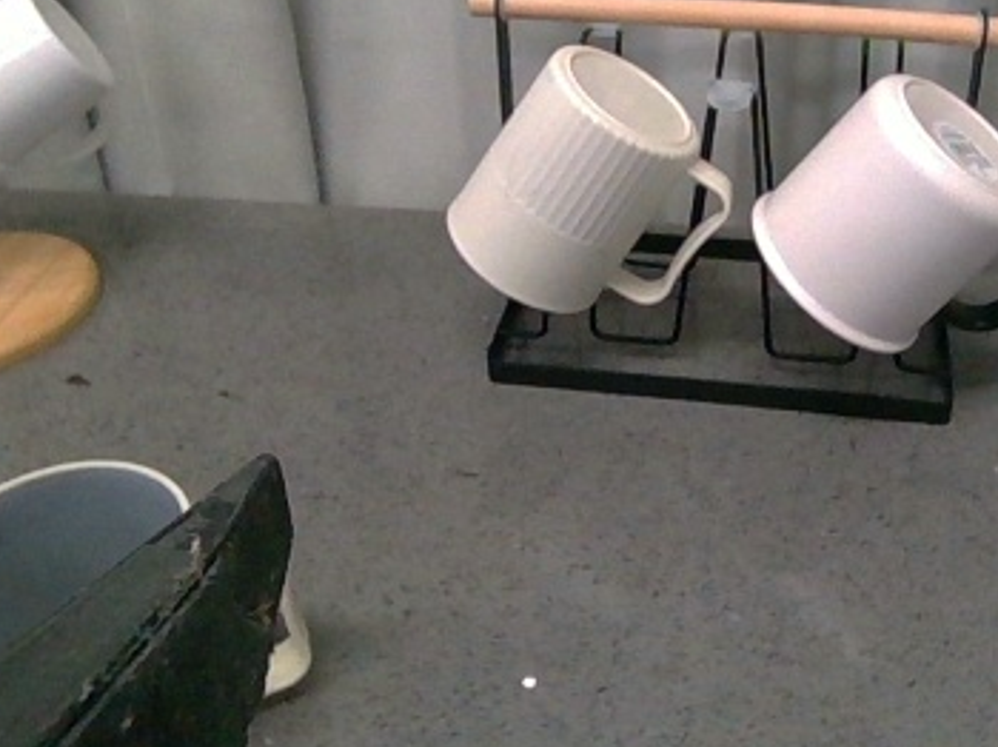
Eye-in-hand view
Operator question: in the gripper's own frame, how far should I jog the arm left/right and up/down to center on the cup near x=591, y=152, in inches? 1.2 to the left, then 5.5 down
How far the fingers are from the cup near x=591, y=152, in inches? 14.8
